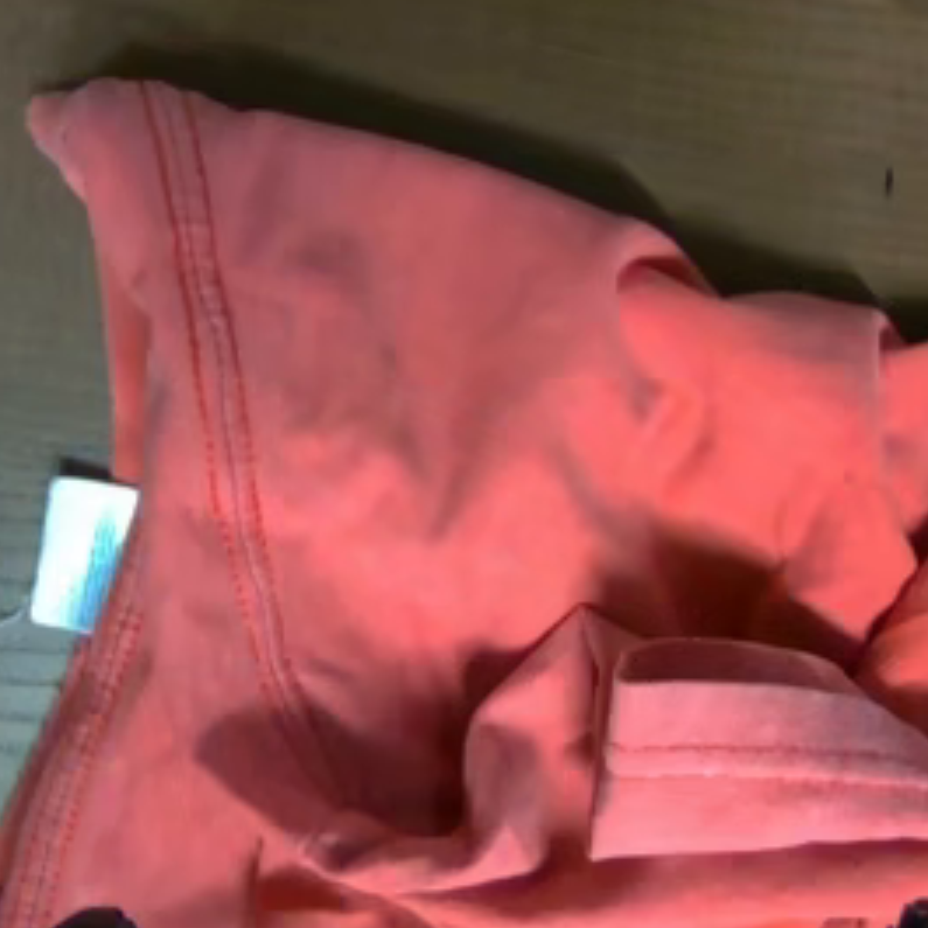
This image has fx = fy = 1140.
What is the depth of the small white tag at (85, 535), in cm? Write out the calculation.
Actual size ≈ 3.1 cm
Edge pixels: (69, 626), (96, 482)
Size in pixels = √((96 − 69)² + (626 − 482)²) = 147 px
Distance from the camera = focal length × actual size ÷ size in pixels = 1140 × 3.1 ÷ 147 = 24.0 cm
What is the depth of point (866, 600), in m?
0.259
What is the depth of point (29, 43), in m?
0.213
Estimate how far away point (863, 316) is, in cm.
24.8
